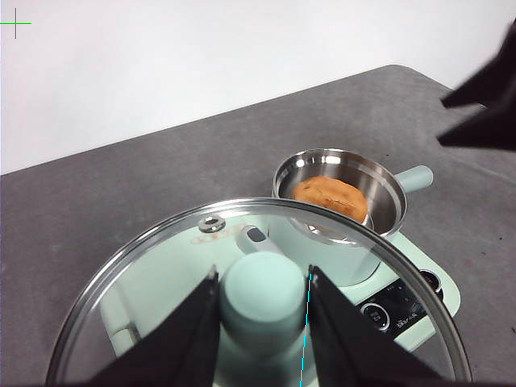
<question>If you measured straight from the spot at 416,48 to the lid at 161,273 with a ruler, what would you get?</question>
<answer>around 40.4 inches</answer>
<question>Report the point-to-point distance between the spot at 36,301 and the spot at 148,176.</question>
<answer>around 10.0 inches</answer>
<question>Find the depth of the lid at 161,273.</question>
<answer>around 13.8 inches</answer>
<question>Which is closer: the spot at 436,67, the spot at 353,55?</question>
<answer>the spot at 353,55</answer>
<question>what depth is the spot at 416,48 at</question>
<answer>around 42.0 inches</answer>
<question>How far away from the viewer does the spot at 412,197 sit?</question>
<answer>around 25.5 inches</answer>
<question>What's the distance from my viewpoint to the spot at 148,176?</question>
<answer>around 24.9 inches</answer>
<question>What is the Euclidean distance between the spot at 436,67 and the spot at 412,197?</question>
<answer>around 29.2 inches</answer>
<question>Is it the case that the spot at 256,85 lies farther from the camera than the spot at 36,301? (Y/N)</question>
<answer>Y</answer>
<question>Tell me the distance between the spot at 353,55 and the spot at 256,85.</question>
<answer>around 11.3 inches</answer>
